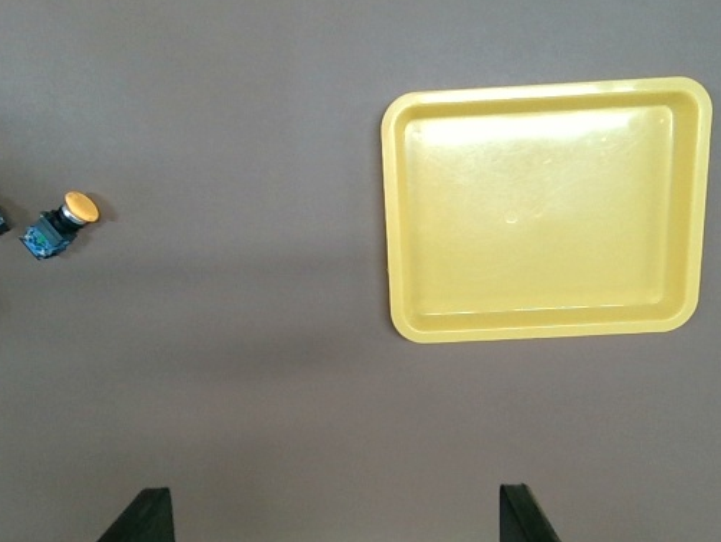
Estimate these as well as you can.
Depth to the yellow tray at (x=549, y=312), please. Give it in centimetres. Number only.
61.8

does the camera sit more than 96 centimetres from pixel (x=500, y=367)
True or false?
False.

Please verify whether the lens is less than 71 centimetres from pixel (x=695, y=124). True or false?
True.

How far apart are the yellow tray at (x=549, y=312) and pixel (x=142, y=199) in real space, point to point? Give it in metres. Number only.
0.471

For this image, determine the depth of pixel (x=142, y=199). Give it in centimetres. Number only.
62.5

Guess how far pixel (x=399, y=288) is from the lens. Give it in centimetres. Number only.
60.3

